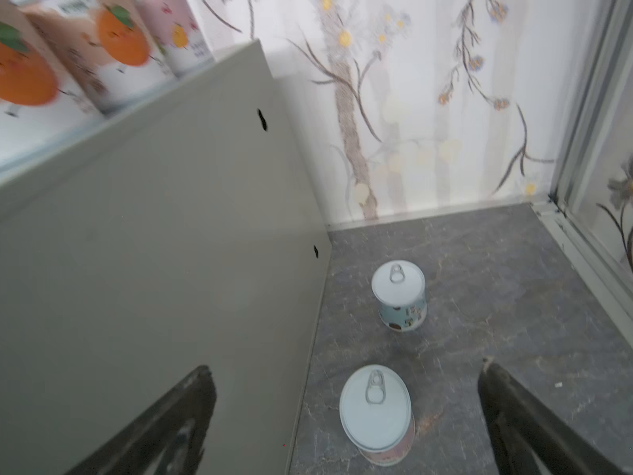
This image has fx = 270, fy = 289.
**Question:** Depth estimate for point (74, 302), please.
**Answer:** Somewhere near 5.7 inches.

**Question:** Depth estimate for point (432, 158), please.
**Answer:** Somewhere near 19.9 inches.

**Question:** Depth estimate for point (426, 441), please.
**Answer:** Somewhere near 11.7 inches.

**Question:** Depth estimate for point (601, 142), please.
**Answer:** Somewhere near 15.1 inches.

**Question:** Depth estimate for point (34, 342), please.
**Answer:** Somewhere near 5.2 inches.

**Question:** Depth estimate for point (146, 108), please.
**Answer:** Somewhere near 7.4 inches.

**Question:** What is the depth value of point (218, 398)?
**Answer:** Depth: 9.0 inches.

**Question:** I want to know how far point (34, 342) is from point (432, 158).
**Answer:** Best guess: 21.6 inches.

